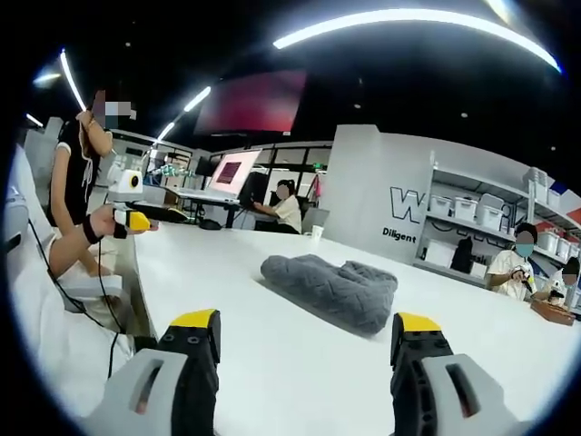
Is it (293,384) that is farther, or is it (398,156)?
(398,156)

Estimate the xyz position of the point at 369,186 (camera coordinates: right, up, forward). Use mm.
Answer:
(1073, 619, 2785)

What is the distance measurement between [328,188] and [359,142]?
96.7 cm

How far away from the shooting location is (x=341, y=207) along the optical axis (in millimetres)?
2976

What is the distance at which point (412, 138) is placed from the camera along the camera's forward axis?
243.8 centimetres

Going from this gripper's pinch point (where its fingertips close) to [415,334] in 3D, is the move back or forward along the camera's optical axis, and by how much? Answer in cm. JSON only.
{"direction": "back", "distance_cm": 5.7}

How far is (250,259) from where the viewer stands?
0.485 m

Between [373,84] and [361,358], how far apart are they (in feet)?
9.237

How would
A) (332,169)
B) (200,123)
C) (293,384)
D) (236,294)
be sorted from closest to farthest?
(293,384) < (236,294) < (200,123) < (332,169)

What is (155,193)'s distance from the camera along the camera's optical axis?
9.478ft

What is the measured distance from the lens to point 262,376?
13.1 centimetres

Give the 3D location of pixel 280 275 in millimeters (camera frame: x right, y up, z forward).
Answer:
(-34, -86, 330)

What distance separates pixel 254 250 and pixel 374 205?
251.7 centimetres

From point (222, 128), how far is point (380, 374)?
96.7 centimetres

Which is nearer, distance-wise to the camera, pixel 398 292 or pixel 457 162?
pixel 398 292

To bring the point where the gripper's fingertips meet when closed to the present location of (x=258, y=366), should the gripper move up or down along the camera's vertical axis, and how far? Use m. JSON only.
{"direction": "down", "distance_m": 0.076}

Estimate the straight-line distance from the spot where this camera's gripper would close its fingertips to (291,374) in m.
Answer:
0.087

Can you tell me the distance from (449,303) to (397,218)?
2.353m

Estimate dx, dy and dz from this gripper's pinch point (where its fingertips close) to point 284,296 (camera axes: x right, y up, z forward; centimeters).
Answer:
(-3.7, -6.6, 19.1)

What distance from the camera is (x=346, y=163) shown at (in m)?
2.978

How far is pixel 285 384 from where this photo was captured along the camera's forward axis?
0.415 ft

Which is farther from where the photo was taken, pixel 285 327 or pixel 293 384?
pixel 285 327

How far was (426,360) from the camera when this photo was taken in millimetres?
49

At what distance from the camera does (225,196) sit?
30.07 inches

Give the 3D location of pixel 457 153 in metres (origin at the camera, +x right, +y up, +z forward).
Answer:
(2.383, 1.116, 2.008)

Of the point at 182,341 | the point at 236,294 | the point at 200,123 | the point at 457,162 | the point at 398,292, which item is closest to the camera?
the point at 182,341

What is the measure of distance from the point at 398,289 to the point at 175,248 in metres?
0.623
